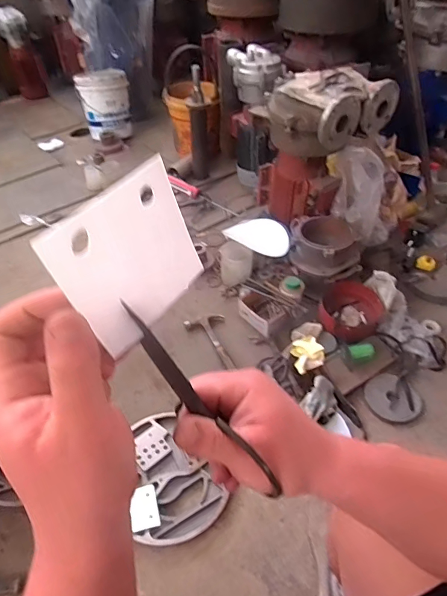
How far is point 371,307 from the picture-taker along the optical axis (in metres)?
1.461

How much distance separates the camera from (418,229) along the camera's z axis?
1.872m

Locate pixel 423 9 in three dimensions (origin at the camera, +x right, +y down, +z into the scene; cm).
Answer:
(104.3, -150.9, 214.6)

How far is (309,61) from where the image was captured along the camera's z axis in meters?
2.168

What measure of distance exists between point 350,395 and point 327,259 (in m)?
0.485

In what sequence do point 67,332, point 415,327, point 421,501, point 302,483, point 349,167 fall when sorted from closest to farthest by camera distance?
point 67,332
point 302,483
point 421,501
point 415,327
point 349,167

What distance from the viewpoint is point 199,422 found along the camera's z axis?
0.270 m

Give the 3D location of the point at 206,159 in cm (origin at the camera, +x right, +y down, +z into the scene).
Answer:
(-9.1, -75.6, 224.7)

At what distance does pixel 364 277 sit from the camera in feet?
5.441

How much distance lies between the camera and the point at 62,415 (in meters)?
0.203

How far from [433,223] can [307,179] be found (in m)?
0.926

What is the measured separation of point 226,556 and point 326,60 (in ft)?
7.155

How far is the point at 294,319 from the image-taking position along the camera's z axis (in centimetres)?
140.8

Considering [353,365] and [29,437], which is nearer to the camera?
[29,437]

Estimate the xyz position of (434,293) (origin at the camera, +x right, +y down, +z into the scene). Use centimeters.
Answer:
(87.7, -1.9, 170.6)

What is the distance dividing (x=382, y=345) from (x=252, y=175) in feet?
3.933

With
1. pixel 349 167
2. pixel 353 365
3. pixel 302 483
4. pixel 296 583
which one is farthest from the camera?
pixel 349 167

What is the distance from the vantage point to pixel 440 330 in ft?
4.696

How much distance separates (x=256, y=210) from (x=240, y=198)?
10.76 inches

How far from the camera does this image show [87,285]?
0.758ft

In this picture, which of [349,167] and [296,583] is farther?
[349,167]

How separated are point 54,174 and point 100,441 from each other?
2.428 metres

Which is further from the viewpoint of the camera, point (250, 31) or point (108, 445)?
point (250, 31)
